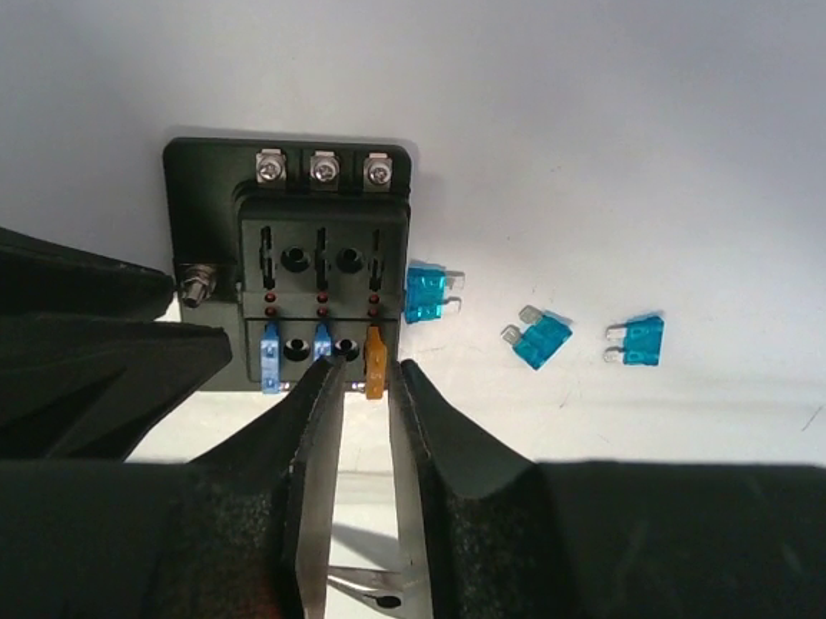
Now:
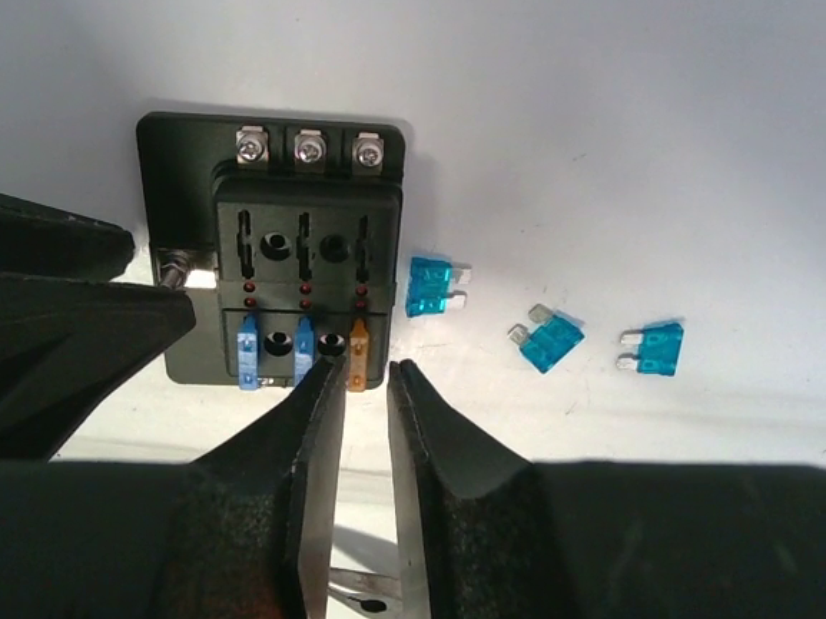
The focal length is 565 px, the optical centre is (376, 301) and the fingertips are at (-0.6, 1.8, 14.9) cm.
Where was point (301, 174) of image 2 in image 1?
[316, 192]
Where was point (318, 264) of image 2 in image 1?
[334, 275]
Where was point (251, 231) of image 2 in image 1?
[272, 245]
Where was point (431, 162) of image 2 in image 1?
[435, 178]
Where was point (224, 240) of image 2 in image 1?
[246, 254]
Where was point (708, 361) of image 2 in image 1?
[689, 350]
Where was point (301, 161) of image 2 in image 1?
[317, 180]
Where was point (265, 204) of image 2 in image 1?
[285, 220]
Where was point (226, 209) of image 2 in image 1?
[250, 226]
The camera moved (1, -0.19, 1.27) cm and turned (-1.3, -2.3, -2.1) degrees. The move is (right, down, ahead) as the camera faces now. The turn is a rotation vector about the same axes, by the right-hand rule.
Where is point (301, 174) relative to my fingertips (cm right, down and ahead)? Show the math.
Match in image 1: (316, 192)
Lens distortion: small
Corrected for the turn = (316, 192) rotated by (1.3, 2.3, 2.1) degrees = (343, 177)
Disparity in x = 343 - 301 = 42 px
Pixels from centre = 343 - 376 = -33 px
Depth = (focal length * move right - pixels from centre * move ahead) / disparity = (565 * 1 - (-33) * 1.27) / 42 = (565 - (-41.91)) / 42 = 606.91 / 42 = 14.5 cm
Right of the camera = (x - centre x) * depth / focal length = (301 - 376) * 14.5 / 565 = -1.9 cm
Down from the camera = (y - centre y) * depth / focal length = (174 - 301) * 14.5 / 565 = -3.3 cm
Offset = (right, down, depth) - fingertips = (-1.9, -3.3, 14.5) - (-0.6, 1.8, 14.9) = (-1.3, -5.1, -0.4) cm
Between the fingers? no
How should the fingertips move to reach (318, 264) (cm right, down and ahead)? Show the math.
Match in image 1: (334, 275)
Lens distortion: small
Corrected for the turn = (334, 275) rotated by (1.3, 2.3, 2.1) degrees = (358, 261)
Disparity in x = 358 - 318 = 40 px
Pixels from centre = 358 - 376 = -18 px
Depth = (focal length * move right - pixels from centre * move ahead) / disparity = (565 * 1 - (-18) * 1.27) / 40 = (565 - (-22.86)) / 40 = 587.86 / 40 = 14.7 cm
Right of the camera = (x - centre x) * depth / focal length = (318 - 376) * 14.7 / 565 = -1.5 cm
Down from the camera = (y - centre y) * depth / focal length = (264 - 301) * 14.7 / 565 = -1.0 cm
Offset = (right, down, depth) - fingertips = (-1.5, -1.0, 14.7) - (-0.6, 1.8, 14.9) = (-0.9, -2.8, -0.2) cm
Between the fingers? no
